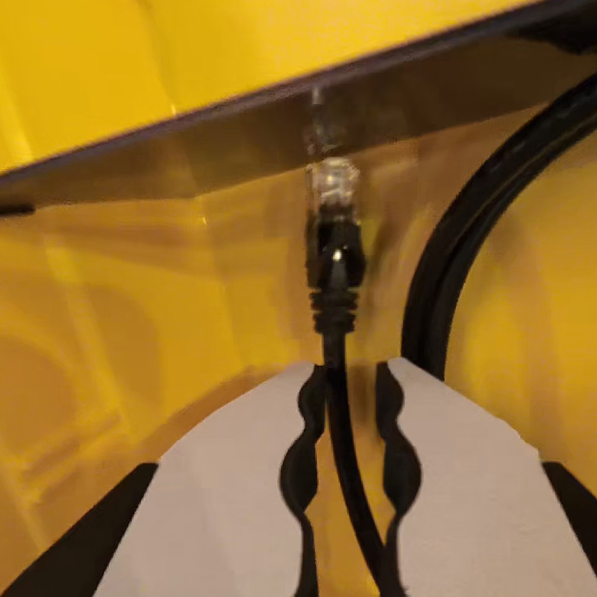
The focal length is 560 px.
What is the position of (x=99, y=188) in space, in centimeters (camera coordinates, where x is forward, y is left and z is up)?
(11.5, 3.6, 1.9)

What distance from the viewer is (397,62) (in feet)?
0.25

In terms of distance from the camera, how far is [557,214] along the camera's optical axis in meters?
0.13

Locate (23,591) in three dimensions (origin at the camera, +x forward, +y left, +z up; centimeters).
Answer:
(7.0, 3.5, -3.8)

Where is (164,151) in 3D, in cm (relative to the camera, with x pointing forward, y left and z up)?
(10.0, 2.1, 2.2)

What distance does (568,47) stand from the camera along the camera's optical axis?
82mm

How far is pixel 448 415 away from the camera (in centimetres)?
10.1

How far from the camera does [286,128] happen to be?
101 millimetres

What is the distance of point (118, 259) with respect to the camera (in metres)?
0.13

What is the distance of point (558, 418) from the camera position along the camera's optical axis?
13.8 cm

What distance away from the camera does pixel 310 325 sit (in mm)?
157

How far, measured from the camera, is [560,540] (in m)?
0.07
